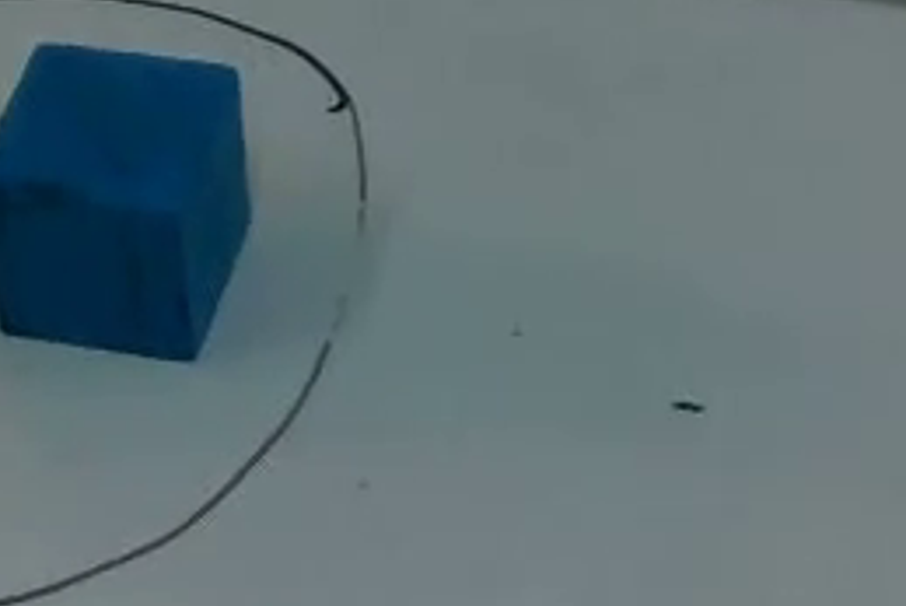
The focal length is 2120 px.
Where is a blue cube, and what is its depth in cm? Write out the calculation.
Location: (113, 176)
Edge pixels: (90, 343), (133, 52)
Apparent size = √((133 − 90)² + (343 − 52)²) = 294 px
Actual size ≈ 6.8 cm
Distance from the camera = focal length × actual size / apparent size = 2120 × 6.8 / 294 = 49.0 cm
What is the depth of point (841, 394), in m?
0.489
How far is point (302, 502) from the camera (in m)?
0.472
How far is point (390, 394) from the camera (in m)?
0.493
